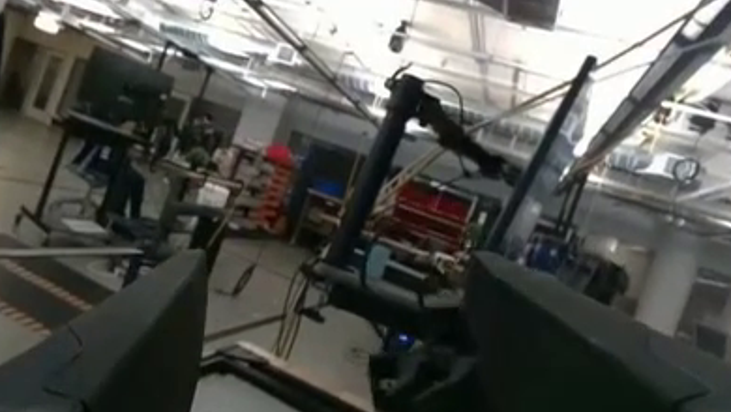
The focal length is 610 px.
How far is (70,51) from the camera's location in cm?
514.4

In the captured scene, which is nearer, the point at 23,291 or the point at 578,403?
the point at 578,403

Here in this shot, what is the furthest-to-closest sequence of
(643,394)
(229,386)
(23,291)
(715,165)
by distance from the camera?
(715,165) → (23,291) → (229,386) → (643,394)

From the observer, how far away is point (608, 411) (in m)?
0.07

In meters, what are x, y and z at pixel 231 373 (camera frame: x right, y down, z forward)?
(-0.176, 0.218, 0.786)

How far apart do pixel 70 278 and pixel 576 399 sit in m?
3.93

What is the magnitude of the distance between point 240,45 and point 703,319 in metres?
4.17

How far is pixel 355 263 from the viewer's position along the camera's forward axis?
121.2 cm

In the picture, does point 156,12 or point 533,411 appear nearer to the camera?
point 533,411

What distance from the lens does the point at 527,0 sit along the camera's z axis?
3934 mm

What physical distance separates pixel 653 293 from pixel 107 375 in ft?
17.16

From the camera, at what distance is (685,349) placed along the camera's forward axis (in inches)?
2.97

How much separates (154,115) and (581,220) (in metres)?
3.34

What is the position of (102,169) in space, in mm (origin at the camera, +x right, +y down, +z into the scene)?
(-1982, -271, 4334)

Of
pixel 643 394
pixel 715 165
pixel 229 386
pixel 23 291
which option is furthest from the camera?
pixel 715 165

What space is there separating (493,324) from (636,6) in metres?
4.37

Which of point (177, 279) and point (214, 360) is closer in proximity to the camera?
point (177, 279)

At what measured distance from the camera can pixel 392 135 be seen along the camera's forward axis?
1.18 meters

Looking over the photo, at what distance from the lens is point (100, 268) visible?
3953 mm

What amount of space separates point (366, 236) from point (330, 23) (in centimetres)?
433.9

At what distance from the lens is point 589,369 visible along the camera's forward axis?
75 mm

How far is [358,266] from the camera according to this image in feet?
3.98

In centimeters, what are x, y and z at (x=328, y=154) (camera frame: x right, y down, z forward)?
(-33.1, -44.8, 523.0)
